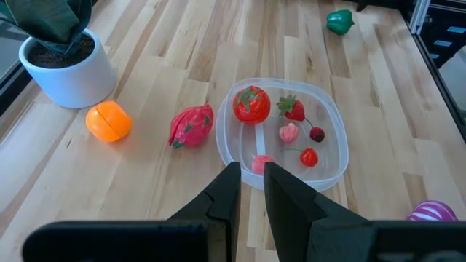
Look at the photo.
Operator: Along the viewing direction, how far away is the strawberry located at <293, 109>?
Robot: Roughly 364 mm
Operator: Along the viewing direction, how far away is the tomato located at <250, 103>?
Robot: Roughly 329 mm
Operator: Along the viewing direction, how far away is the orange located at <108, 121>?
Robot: Roughly 299 mm
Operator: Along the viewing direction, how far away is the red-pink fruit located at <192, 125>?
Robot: Roughly 311 mm
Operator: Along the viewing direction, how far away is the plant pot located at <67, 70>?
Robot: Roughly 305 mm
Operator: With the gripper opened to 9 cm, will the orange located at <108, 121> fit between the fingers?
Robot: Yep
